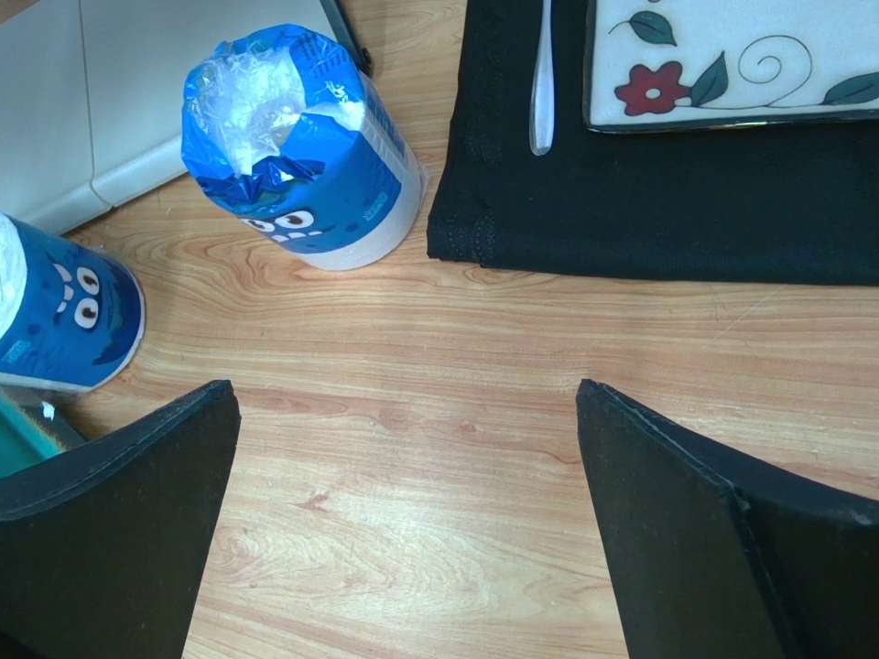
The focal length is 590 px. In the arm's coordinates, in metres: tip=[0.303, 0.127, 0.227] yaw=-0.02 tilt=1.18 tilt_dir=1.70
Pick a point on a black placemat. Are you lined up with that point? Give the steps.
Black placemat: pixel (855, 202)
Where the gripper would land if lowered vertically: (528, 451)
Gap right in the image ~ 0.176 m
Gap up in the image ~ 0.119 m
Image right, in the arm's axes = (cos(yaw), sin(yaw)) = (cos(-0.02), sin(-0.02)) = (1.000, -0.020)
Image up, in the arm's axes = (-sin(yaw), cos(yaw)) = (0.020, 1.000)
Move = gap right * image right + gap up * image up = 0.176 * (1.000, -0.020) + 0.119 * (0.020, 1.000) = (0.178, 0.115) m
Goal = tip + move = (0.303, 0.127) + (0.178, 0.115) = (0.481, 0.242) m
Distance to move = sqrt(0.178**2 + 0.115**2) = 0.212 m
Lined up (within 0.02 m)? 0.212 >= 0.02, so no
